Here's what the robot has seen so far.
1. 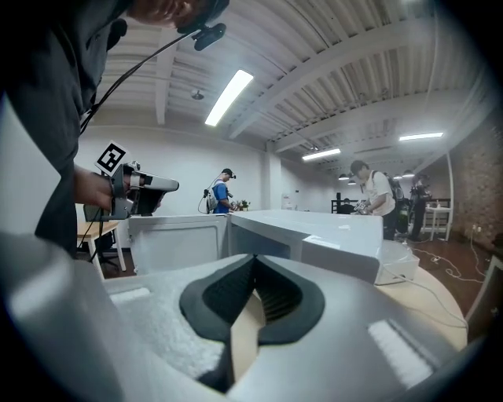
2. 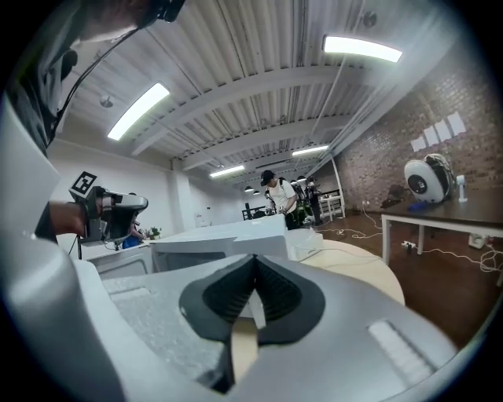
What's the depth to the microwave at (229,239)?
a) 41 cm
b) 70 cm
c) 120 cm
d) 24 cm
d)
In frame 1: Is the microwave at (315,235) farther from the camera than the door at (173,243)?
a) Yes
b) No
b)
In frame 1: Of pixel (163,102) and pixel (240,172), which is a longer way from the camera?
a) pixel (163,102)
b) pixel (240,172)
b)
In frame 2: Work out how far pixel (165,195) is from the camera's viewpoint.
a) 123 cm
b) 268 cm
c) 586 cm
b)
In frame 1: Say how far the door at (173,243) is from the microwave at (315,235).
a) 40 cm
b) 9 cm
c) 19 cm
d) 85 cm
a)
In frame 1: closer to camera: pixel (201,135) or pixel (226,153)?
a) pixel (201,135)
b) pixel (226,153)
a)
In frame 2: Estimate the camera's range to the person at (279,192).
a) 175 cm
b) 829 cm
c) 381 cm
a)
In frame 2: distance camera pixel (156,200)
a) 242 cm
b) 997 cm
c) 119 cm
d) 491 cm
a)
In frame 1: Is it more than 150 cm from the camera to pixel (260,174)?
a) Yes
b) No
a)
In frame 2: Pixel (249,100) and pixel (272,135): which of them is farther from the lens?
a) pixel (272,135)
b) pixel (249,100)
a)
